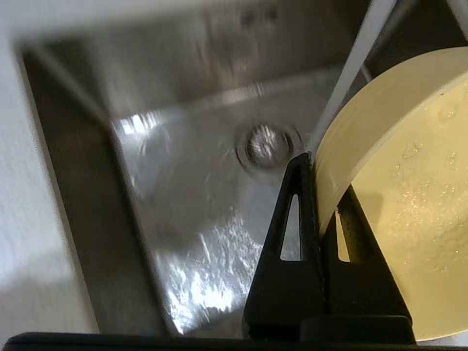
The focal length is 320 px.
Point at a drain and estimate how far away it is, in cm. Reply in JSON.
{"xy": [269, 143], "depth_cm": 55.3}
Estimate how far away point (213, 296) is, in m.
0.484
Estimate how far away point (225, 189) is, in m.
0.525
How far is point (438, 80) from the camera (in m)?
0.087
